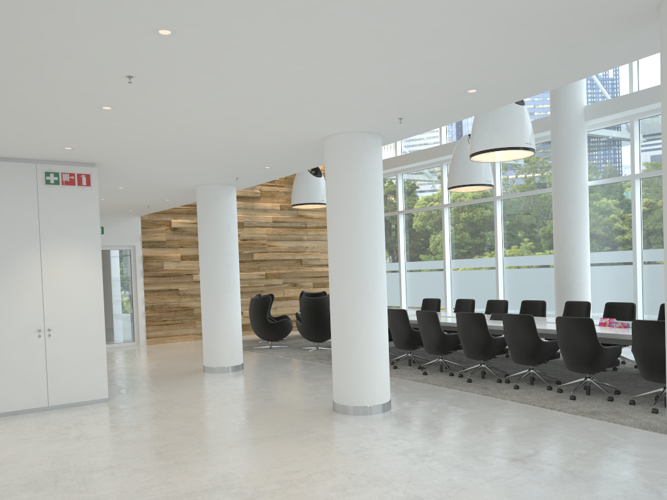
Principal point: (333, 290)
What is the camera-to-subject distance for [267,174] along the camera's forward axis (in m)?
8.70

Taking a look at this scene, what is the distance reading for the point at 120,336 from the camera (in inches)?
539

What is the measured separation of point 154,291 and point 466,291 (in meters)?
7.65

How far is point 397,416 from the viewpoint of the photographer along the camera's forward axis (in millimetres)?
6232

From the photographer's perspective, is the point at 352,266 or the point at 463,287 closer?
the point at 352,266

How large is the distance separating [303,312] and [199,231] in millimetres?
2995

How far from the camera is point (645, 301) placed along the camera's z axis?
10.8 m

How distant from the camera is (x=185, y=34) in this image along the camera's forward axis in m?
3.61

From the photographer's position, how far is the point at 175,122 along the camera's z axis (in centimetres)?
564

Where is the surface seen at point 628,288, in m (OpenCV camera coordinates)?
(5.64, -0.04, 11.02)

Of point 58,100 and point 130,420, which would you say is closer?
point 58,100

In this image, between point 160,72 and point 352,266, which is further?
point 352,266

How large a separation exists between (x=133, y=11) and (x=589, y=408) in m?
5.67

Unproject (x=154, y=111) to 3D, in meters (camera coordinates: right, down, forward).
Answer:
(-1.62, -1.62, 5.22)

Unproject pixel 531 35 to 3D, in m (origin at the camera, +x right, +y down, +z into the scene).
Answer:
(1.31, -1.68, 3.82)

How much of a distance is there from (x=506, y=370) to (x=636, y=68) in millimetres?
6425

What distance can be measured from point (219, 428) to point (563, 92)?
9.08 meters

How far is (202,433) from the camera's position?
5837mm

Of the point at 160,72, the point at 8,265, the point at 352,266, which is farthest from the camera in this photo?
the point at 8,265

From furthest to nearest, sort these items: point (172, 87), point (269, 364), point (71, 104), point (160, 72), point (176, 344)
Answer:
point (176, 344), point (269, 364), point (71, 104), point (172, 87), point (160, 72)

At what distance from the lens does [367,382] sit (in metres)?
6.35

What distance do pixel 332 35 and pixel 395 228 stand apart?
12531 mm

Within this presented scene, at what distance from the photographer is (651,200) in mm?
10604
